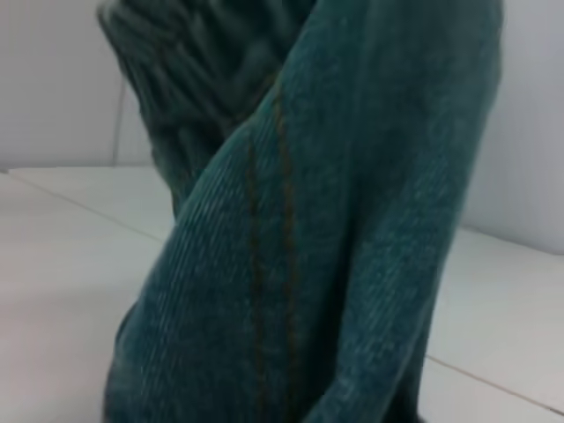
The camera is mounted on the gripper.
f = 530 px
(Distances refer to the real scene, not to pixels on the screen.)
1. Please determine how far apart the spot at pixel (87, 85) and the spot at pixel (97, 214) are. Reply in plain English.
28.7 centimetres
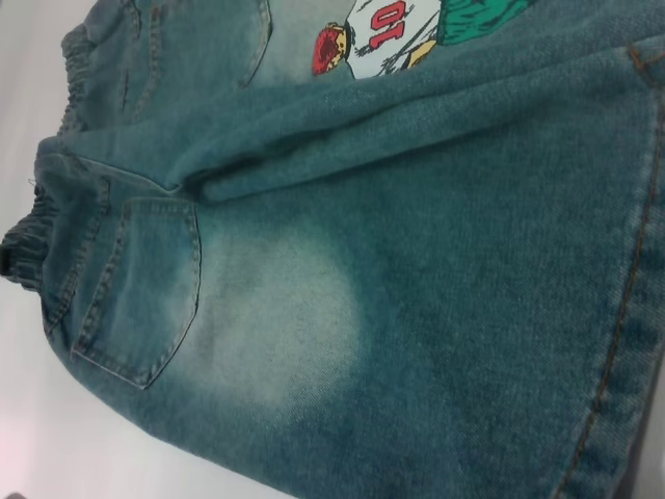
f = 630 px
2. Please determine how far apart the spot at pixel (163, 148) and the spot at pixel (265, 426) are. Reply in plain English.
17.7 centimetres
